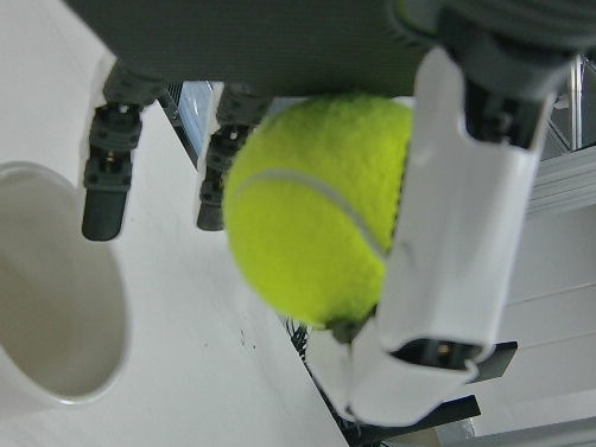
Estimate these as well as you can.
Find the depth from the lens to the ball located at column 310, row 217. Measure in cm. approx. 11.0 centimeters
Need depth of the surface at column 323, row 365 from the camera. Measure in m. approx. 0.116 meters
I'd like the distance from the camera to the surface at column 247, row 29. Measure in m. approx. 0.092 meters
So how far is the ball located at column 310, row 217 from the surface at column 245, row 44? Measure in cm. approx. 3.5 centimeters
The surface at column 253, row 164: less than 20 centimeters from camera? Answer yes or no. yes
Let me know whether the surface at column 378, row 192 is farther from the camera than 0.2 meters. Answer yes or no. no
